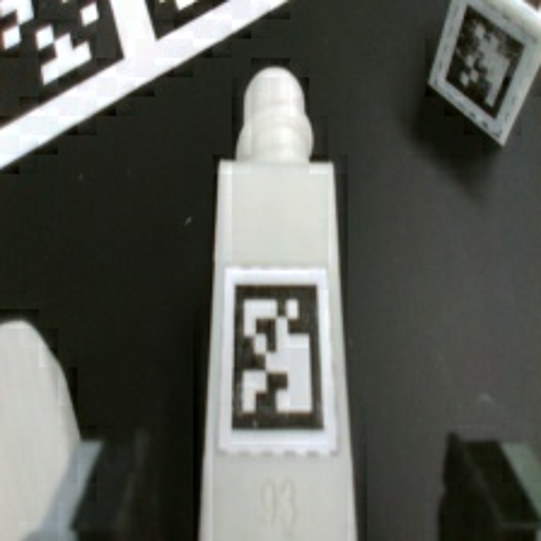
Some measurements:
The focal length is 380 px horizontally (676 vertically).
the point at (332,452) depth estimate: 7.8 cm
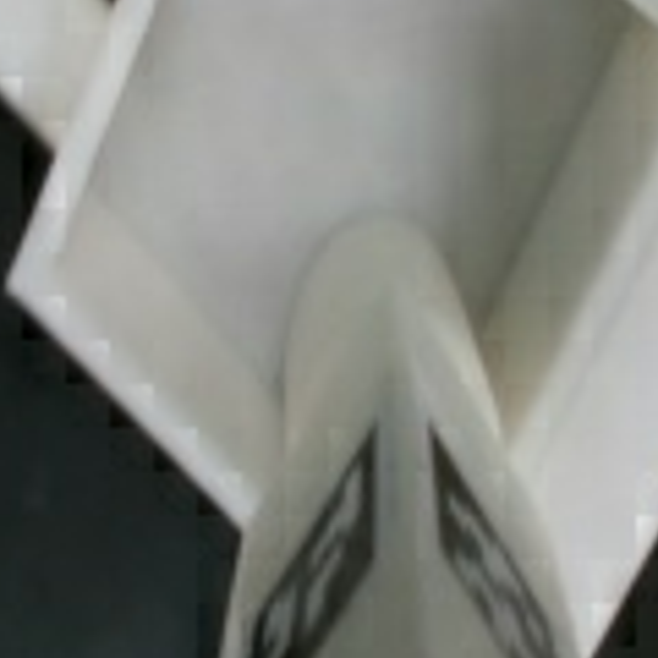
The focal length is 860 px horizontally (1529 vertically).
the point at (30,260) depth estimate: 12.0 cm
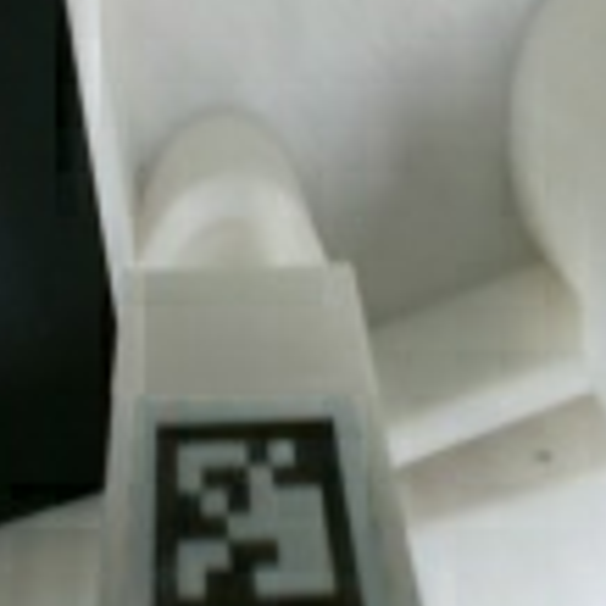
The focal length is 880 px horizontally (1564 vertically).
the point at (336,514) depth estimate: 8.1 cm
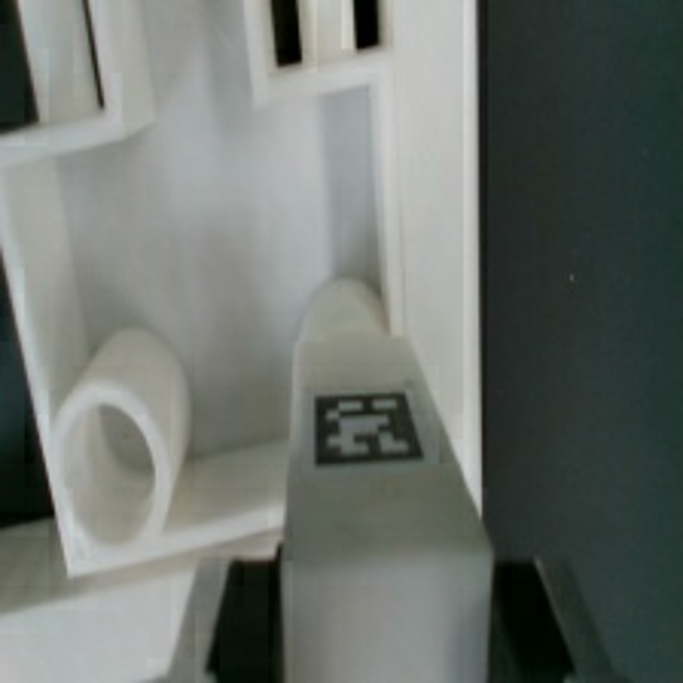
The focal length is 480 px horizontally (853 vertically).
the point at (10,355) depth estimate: 15.9 cm
